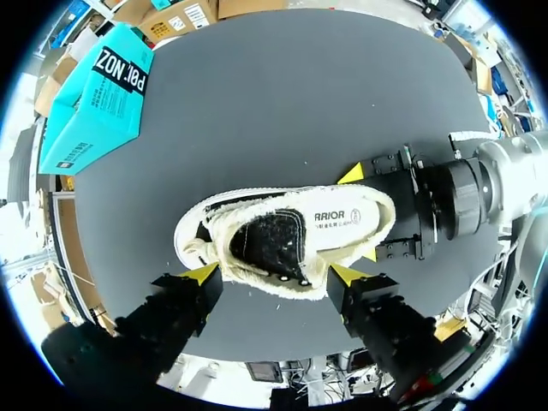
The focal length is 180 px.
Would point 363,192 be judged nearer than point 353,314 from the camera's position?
No

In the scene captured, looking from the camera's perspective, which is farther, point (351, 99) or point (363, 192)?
point (351, 99)

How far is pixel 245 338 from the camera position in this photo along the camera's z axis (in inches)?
9.45

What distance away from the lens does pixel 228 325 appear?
24.1cm

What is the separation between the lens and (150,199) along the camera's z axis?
0.241m

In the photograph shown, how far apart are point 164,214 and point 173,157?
0.285 ft

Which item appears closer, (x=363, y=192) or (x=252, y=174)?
(x=363, y=192)

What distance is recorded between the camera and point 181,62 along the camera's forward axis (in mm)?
231

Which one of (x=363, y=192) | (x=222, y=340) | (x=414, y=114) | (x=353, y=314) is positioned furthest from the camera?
(x=222, y=340)

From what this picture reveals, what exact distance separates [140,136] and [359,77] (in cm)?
37.8

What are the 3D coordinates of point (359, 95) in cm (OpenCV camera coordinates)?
(12.3, -15.6, 21.3)

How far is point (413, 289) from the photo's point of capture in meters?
0.216

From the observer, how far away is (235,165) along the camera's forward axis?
229 millimetres

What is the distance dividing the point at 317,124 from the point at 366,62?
6.42 inches

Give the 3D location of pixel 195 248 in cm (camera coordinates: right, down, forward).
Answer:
(-8.5, 5.1, 17.5)

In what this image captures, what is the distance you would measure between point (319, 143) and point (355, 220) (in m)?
0.106

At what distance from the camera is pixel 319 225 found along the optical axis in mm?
192

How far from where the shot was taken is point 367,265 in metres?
0.221

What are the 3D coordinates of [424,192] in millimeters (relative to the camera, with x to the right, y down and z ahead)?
(159, -10, 145)

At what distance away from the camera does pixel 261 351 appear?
240 millimetres

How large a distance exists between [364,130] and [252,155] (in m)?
0.157

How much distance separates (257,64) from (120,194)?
33.2 centimetres

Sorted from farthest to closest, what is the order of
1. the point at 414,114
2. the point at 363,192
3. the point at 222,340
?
the point at 222,340 > the point at 414,114 > the point at 363,192
